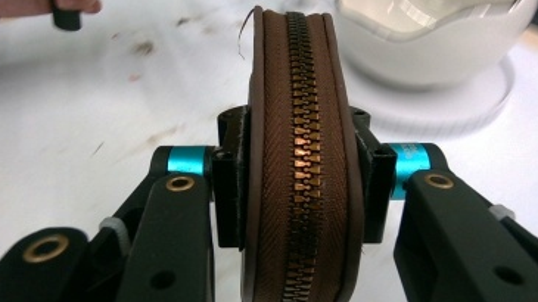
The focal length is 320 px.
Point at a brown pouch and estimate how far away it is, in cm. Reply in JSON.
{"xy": [305, 195], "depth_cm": 7.7}
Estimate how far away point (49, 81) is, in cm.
31.8
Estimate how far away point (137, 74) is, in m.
0.317
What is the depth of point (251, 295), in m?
0.085
